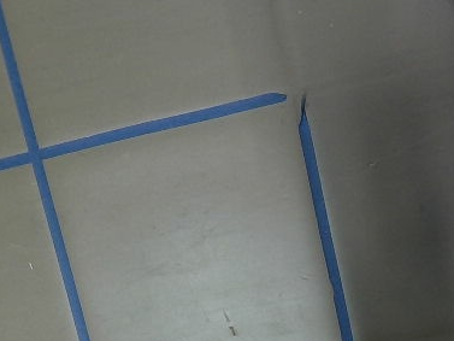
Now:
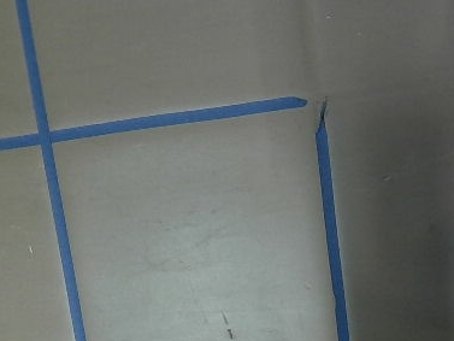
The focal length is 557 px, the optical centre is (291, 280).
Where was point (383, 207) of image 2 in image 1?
[371, 192]
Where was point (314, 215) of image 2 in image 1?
[304, 206]
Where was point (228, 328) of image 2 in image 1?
[230, 325]
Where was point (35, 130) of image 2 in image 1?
[25, 149]
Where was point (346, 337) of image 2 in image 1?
[347, 324]
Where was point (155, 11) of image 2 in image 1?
[131, 22]
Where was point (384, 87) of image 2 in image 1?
[361, 74]
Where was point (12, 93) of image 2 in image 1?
[0, 115]
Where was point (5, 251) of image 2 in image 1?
[6, 269]
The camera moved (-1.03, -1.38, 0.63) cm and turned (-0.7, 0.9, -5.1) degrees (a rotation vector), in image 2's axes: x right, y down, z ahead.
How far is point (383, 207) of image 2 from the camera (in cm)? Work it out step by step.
Same point in image 1: (371, 192)
Lens distortion: small
With the camera's turn undone = (371, 192) rotated by (0.7, -0.9, 5.1) degrees = (370, 192)
Shift in y = 192 - 207 = -15 px
Pixels from centre = 192 - 280 = -88 px
Depth = (focal length × move down - pixels from centre × move ahead) / shift = (557 × (-1.38) - (-88) × 0.63) / (-15) = (-768.66 - (-55.44)) / (-15) = -713.22 / (-15) = 47.5 cm
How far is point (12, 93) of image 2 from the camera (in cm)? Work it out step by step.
Same point in image 1: (0, 115)
Lens distortion: small
With the camera's turn undone = (0, 115) rotated by (0.7, -0.9, 5.1) degrees = (4, 80)
Shift in y = 80 - 93 = -13 px
Pixels from centre = 80 - 280 = -200 px
Depth = (focal length × move down - pixels from centre × move ahead) / shift = (557 × (-1.38) - (-200) × 0.63) / (-13) = (-768.66 - (-126)) / (-13) = -642.66 / (-13) = 49.4 cm
